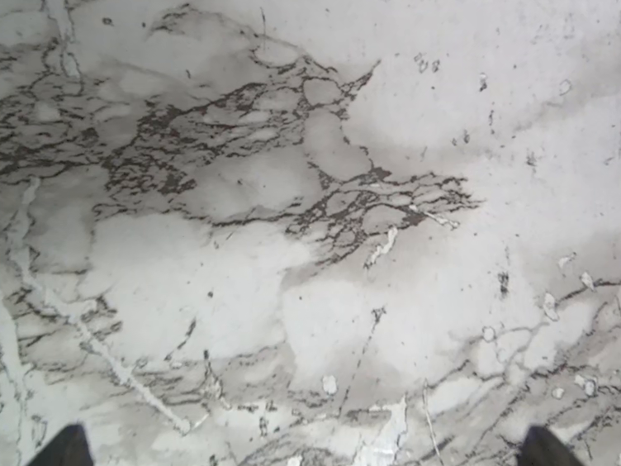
depth at the surface at (284, 12) (cm): 16.8
closer to viewer the surface at (92, 94) vs the surface at (464, 343): surface at (92, 94)
camera range to the surface at (21, 444) (cm): 15.6
the surface at (263, 211) range from camera (cm): 17.2
the surface at (379, 412) z-depth (cm): 18.9
the surface at (260, 151) depth value (cm): 17.0
